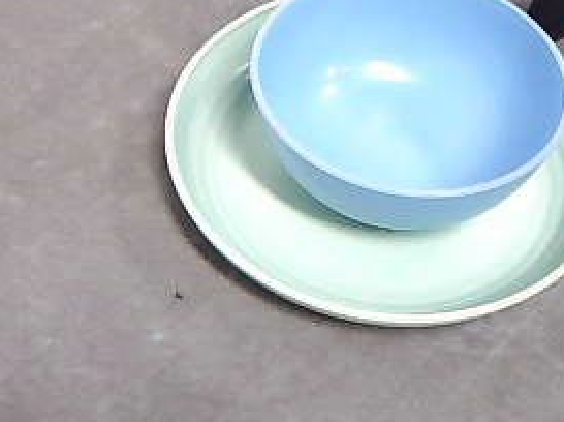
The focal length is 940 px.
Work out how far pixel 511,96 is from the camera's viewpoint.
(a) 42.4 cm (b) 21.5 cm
(a)
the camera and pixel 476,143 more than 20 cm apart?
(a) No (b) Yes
(b)
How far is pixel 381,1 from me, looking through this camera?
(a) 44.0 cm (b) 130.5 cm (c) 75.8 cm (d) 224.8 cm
(a)
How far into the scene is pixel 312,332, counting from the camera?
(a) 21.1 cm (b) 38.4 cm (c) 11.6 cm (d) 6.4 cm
(b)
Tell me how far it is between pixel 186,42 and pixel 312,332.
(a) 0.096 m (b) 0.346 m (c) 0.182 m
(c)
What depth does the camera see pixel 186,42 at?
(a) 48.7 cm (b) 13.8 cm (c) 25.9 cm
(a)
